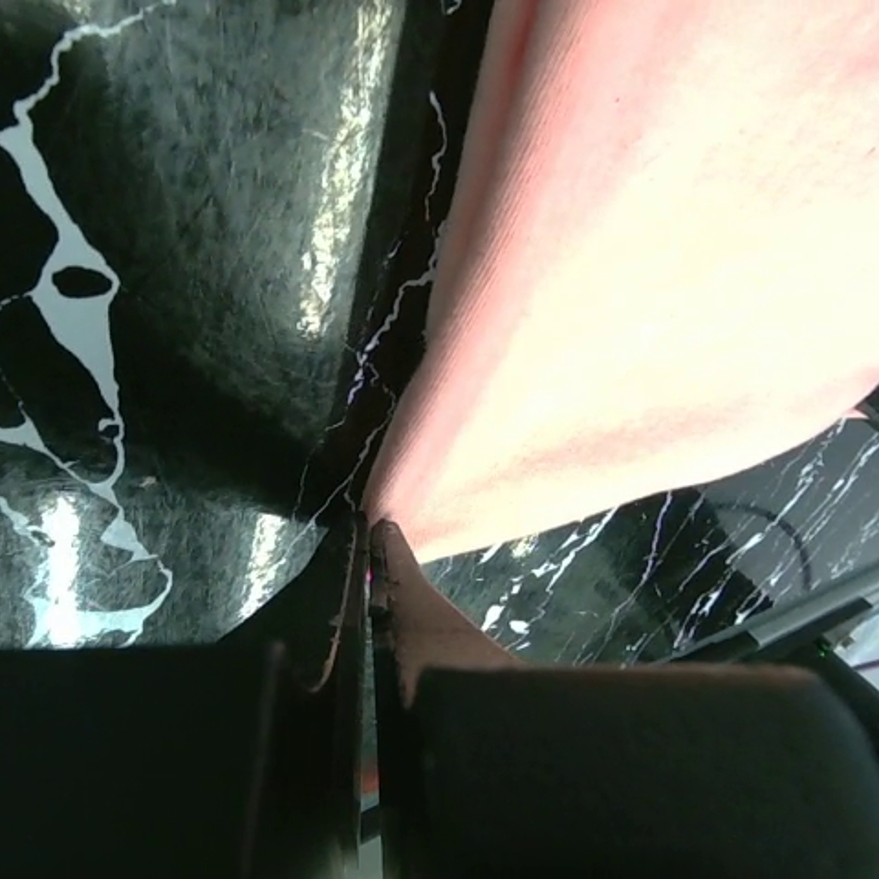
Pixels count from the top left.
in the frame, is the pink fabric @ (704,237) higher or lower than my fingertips higher
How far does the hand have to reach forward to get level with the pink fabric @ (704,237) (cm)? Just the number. 4.1
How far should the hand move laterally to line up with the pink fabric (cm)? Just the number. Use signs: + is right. +6.6
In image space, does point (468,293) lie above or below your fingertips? above
